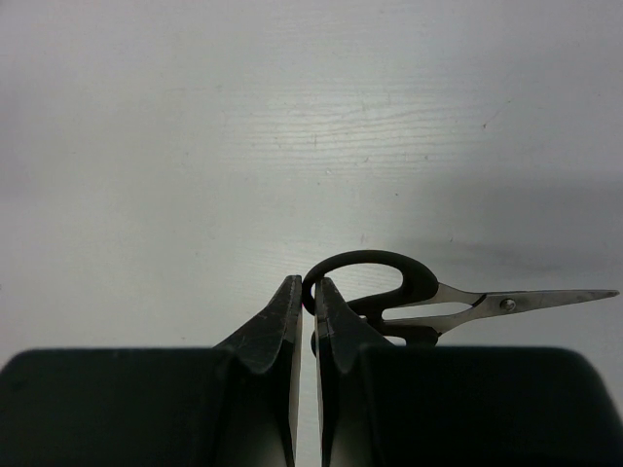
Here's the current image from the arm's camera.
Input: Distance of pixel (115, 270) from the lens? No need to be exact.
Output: 13 in
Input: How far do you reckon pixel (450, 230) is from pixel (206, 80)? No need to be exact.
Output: 8 in
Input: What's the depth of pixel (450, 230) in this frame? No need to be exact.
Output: 9 in
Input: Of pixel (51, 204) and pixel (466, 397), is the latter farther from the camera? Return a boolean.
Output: False
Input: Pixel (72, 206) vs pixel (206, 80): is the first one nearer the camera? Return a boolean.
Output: False
